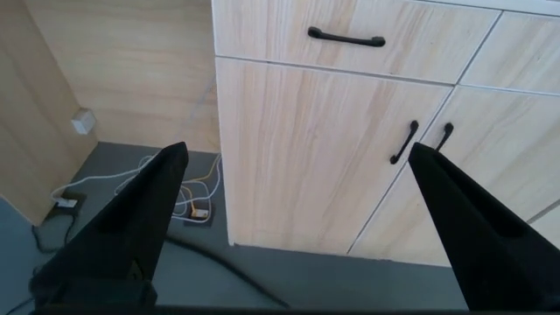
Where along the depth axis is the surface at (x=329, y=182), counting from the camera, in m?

Approximately 0.776 metres

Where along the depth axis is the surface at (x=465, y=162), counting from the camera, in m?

Approximately 0.695 metres

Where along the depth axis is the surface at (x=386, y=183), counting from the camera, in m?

Approximately 0.769 metres

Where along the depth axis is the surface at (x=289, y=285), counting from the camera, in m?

Approximately 1.085 metres

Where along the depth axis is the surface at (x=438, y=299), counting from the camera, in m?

Approximately 1.086 metres

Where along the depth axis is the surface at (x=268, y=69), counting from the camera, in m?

Approximately 0.519 metres

